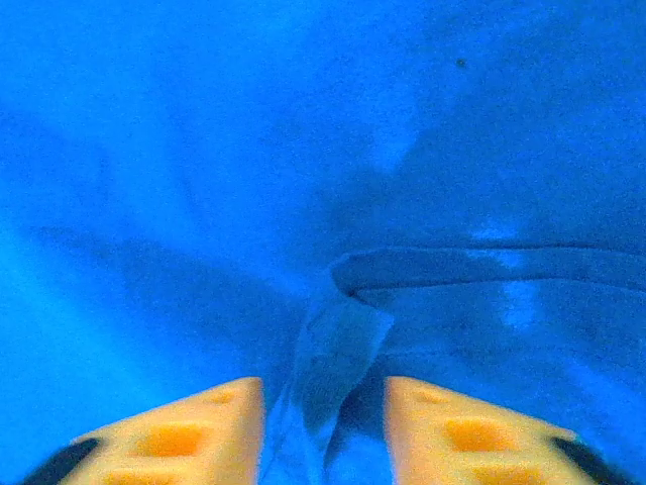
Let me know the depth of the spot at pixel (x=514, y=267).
about 9.9 cm
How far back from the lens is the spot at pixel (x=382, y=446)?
about 11.5 cm
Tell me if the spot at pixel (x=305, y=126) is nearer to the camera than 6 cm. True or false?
false
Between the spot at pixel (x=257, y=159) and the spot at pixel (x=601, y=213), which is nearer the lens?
the spot at pixel (x=601, y=213)
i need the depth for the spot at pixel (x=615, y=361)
about 9.5 cm
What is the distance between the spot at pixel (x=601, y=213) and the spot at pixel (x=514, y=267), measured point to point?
about 2.2 cm
